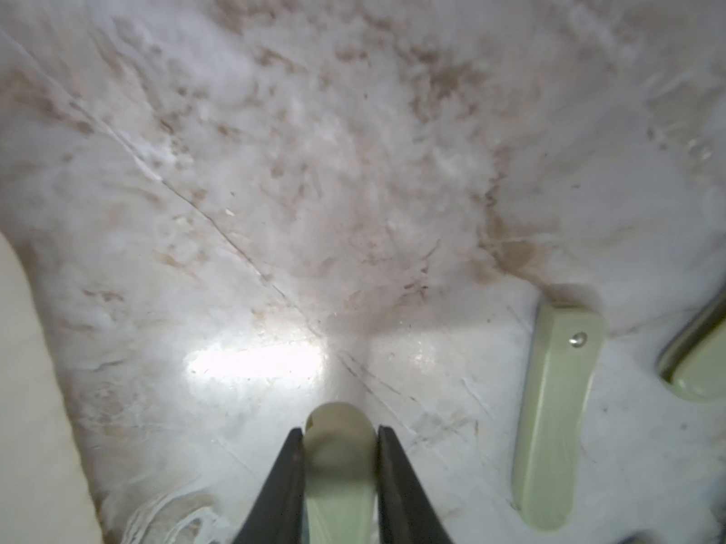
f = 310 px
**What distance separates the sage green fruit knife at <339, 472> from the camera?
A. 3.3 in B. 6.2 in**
A

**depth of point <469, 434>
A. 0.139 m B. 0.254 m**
A

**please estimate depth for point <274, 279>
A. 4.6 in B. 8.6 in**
A

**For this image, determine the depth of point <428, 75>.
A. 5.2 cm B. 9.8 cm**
B

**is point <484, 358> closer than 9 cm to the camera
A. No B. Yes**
A

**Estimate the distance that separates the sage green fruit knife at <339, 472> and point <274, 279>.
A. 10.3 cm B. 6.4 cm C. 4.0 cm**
B

